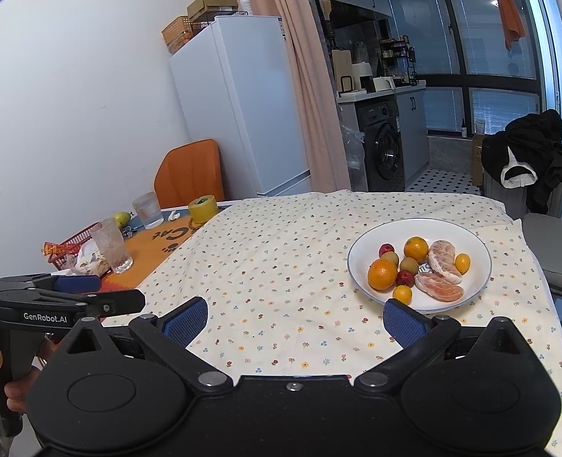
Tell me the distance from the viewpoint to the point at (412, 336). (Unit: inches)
3.8 in
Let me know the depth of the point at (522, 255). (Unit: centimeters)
30.7 cm
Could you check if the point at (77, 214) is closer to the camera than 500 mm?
no
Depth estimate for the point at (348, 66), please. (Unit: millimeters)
1604 mm
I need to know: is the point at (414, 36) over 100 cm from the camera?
yes
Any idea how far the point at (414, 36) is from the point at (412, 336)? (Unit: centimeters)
311.9 cm
